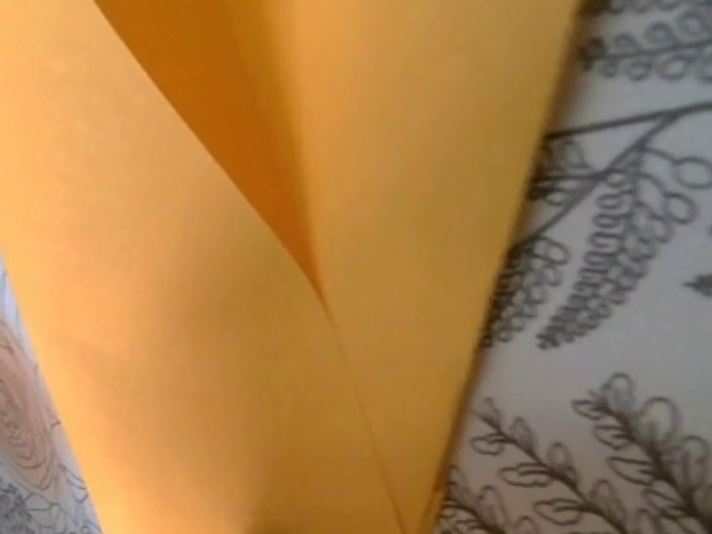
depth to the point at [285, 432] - 3 inches
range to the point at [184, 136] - 3 inches
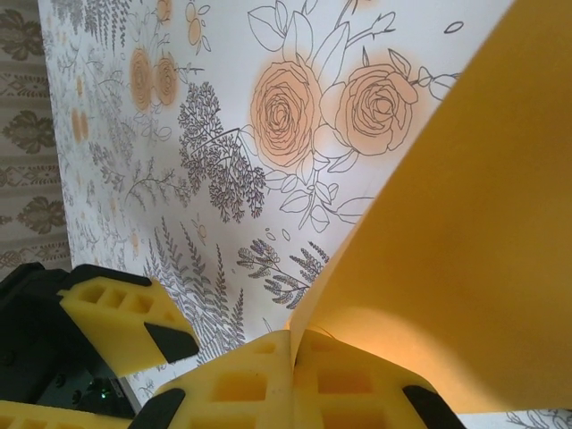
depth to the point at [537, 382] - 3 inches
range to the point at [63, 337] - 7 inches
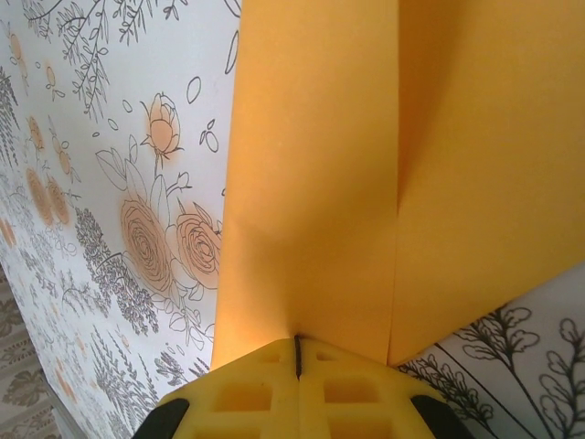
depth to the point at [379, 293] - 3 inches
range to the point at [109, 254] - 7 inches
